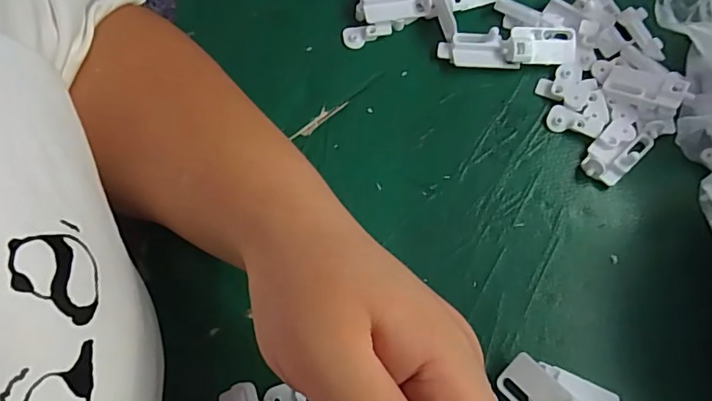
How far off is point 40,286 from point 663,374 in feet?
1.039

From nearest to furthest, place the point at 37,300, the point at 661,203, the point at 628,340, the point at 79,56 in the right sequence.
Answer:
the point at 37,300 → the point at 79,56 → the point at 628,340 → the point at 661,203

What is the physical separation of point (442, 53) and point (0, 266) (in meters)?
0.288

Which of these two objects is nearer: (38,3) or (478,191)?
(38,3)

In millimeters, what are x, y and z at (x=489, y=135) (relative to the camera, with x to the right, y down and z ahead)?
(89, -43, 338)

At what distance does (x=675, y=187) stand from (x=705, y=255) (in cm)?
4.7

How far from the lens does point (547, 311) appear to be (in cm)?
29.9

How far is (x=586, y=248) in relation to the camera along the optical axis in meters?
0.313

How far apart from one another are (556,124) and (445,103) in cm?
7.4

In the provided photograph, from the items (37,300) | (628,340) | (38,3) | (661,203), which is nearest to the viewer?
(37,300)

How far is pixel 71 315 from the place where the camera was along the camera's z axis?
176 mm

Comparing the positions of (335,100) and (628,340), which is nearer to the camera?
(628,340)

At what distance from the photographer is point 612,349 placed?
0.294 meters

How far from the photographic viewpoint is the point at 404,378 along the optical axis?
0.157 metres

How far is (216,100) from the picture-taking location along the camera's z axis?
25.6cm

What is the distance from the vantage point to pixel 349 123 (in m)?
0.345

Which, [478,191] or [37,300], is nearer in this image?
[37,300]

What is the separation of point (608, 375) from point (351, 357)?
20.5 cm

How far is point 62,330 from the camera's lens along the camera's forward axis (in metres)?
0.172

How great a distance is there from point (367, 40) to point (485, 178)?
13.0 cm

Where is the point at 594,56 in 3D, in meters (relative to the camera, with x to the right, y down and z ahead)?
(0.167, -0.101, 0.357)

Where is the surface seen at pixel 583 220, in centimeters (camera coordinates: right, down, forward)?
(14.2, 1.3, 31.9)

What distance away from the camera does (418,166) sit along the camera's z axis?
0.332 meters
